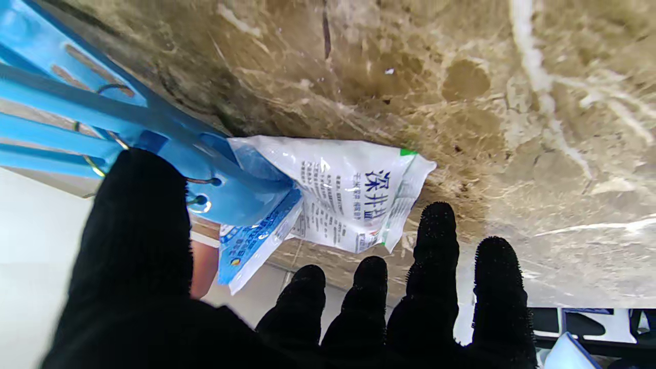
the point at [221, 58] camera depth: 12 centimeters
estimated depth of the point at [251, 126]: 16 centimeters
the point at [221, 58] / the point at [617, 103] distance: 15 centimeters
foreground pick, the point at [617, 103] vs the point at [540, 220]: the point at [617, 103]
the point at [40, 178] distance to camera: 43 centimeters
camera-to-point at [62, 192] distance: 45 centimeters
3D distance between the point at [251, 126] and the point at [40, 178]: 49 centimeters
